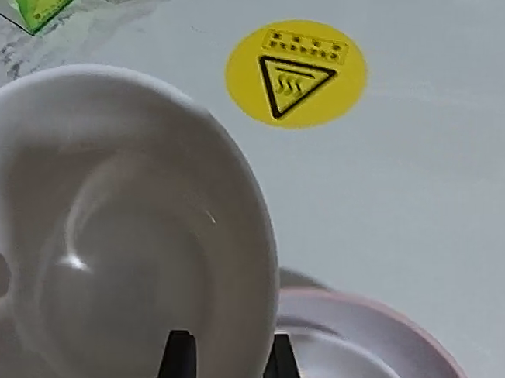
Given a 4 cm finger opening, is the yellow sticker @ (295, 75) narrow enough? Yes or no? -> no
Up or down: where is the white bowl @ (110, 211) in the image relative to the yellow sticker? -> down
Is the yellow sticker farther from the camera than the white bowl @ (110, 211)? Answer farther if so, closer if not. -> farther
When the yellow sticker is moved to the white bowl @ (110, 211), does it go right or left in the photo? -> left
